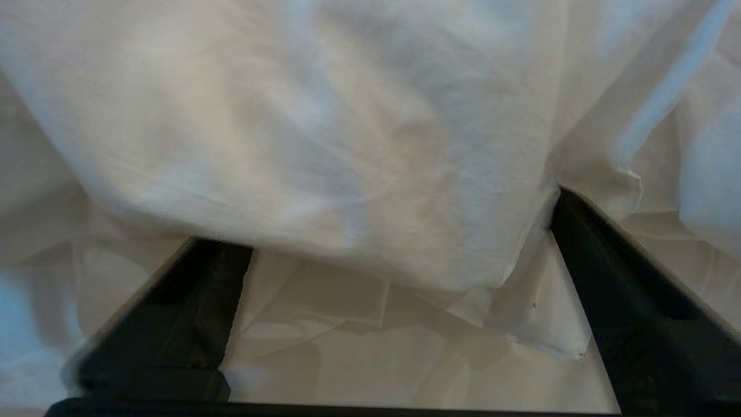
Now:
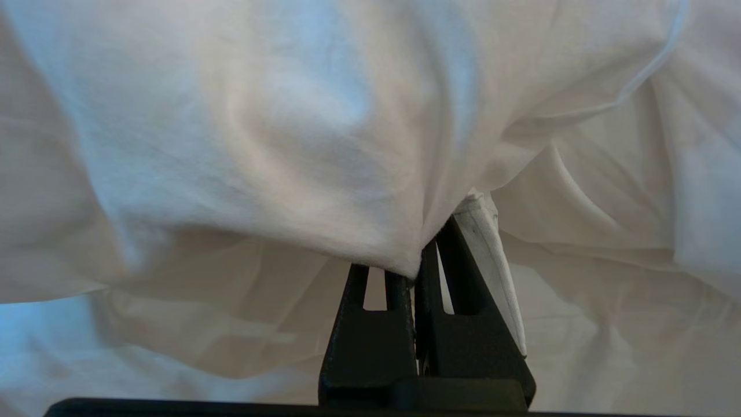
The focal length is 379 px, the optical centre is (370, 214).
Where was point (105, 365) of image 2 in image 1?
[47, 364]
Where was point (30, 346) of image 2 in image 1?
out of view
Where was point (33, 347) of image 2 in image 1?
out of view
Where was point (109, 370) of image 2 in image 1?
[51, 371]
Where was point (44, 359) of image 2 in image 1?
out of view
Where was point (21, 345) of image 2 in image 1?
out of view
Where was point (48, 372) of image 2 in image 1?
out of view
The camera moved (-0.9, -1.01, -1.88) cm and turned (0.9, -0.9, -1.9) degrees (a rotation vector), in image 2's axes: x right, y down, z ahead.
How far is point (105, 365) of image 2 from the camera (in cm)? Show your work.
Same point in image 1: (47, 364)
Lens distortion: small
Corrected for the turn = (47, 364) rotated by (-0.9, 0.9, 1.9) degrees = (50, 358)
Shift in x = 50 - 105 = -55 px
Pixels from centre = 50 - 370 = -320 px
Depth = (focal length * move right - pixels from centre * move ahead) / shift = (379 * (-0.9) - (-320) * (-1.88)) / (-55) = (-341.1 - 601.6) / (-55) = -942.7 / (-55) = 17.1 cm
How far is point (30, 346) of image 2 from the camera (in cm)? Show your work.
Same point in image 1: out of view, so can't triangulate
Depth ~ 17.0 cm
